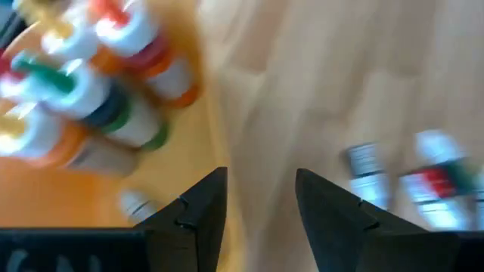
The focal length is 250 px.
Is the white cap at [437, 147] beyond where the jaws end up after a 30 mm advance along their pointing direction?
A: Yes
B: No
A
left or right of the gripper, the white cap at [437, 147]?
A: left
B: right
B
